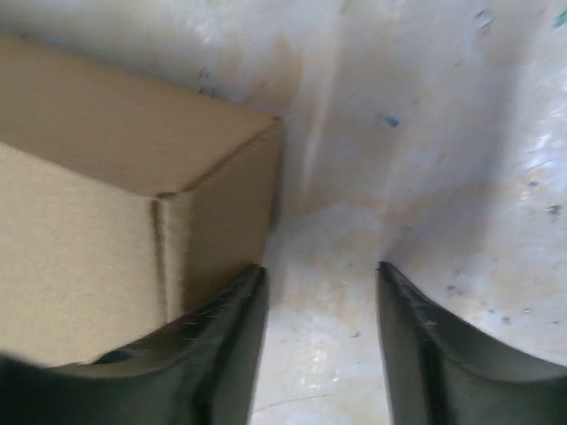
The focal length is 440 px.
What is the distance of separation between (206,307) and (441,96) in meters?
0.081

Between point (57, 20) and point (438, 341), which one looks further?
point (57, 20)

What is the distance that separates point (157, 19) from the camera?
135 millimetres

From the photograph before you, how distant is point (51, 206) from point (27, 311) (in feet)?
0.148

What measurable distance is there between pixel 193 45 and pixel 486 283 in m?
0.118

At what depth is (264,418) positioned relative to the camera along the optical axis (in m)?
0.213

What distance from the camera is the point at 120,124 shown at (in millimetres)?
114

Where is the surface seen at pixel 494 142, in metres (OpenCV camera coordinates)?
(0.058, -0.019, 0.114)

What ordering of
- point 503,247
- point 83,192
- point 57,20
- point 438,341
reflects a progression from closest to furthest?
point 438,341, point 83,192, point 503,247, point 57,20

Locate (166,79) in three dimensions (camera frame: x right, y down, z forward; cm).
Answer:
(-3.7, -4.2, 14.4)

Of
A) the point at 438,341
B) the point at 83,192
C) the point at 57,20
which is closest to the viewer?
the point at 438,341

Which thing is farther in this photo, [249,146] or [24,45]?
[24,45]

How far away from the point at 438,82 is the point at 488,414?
0.292ft

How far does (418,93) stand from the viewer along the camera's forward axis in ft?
0.381

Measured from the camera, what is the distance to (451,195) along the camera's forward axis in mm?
126

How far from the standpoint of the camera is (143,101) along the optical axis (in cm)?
12.6

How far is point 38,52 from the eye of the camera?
145 millimetres

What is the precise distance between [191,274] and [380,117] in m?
0.067

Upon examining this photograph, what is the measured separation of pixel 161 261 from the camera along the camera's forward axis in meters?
0.103

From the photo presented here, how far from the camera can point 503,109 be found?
11.0cm

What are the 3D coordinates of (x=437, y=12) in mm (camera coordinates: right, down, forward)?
(39, -50, 105)

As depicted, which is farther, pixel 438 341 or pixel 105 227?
pixel 105 227
